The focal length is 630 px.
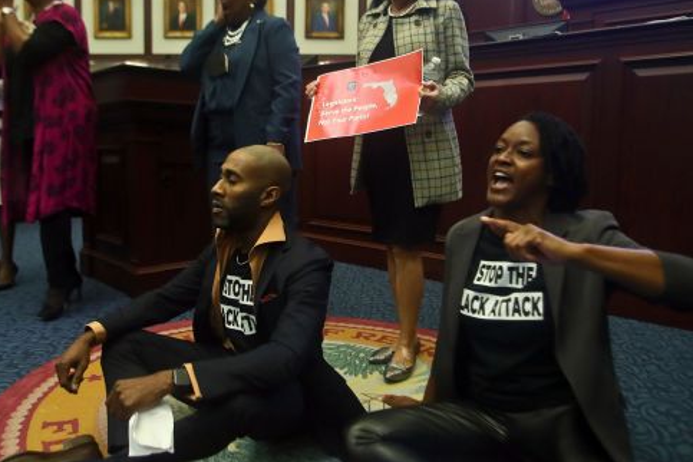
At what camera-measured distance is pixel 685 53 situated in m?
2.92

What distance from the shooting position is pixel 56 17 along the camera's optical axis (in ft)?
9.01

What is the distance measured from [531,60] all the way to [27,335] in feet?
9.24

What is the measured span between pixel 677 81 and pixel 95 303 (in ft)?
9.80

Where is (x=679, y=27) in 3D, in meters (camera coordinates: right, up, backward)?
(1.48, 0.91, -2.92)

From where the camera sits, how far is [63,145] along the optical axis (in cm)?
285

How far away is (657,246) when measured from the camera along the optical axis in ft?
10.0

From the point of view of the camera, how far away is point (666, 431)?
74.2 inches

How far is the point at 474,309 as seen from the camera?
5.01 feet

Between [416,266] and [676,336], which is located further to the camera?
[676,336]

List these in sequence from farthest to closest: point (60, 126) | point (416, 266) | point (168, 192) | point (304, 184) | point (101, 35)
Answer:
point (101, 35)
point (304, 184)
point (168, 192)
point (60, 126)
point (416, 266)

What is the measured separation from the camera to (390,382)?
2206 millimetres

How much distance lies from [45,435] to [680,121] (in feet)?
9.42

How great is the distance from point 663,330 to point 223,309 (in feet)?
7.17

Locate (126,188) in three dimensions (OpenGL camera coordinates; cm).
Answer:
(-118, 23, -335)

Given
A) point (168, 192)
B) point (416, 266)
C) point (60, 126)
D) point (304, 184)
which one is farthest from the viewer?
point (304, 184)

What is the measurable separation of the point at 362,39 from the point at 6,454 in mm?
1760

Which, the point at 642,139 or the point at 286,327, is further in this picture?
the point at 642,139

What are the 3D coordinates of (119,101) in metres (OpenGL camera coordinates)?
(-1.19, 0.68, -3.29)

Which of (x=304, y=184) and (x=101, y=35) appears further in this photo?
(x=101, y=35)

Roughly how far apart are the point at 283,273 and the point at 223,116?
122 cm

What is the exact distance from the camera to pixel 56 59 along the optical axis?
2.83m

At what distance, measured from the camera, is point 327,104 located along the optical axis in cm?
221
